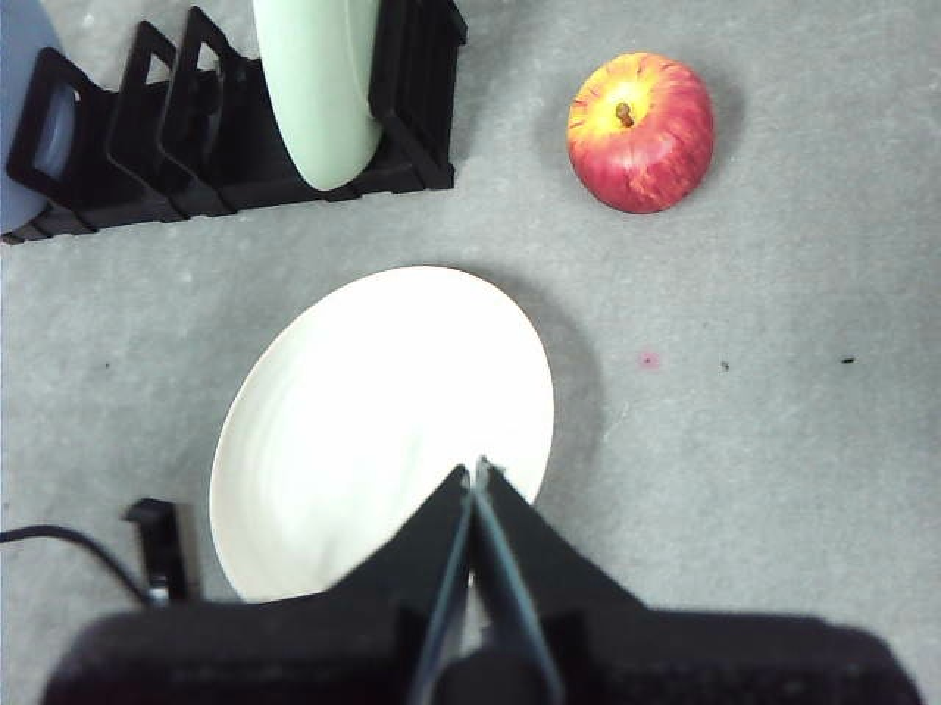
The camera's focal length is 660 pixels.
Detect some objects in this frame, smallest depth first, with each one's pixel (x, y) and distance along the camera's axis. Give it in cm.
- red apple: [640, 131], 30.7 cm
- white plate: [396, 379], 39.0 cm
- black dish rack: [190, 129], 43.7 cm

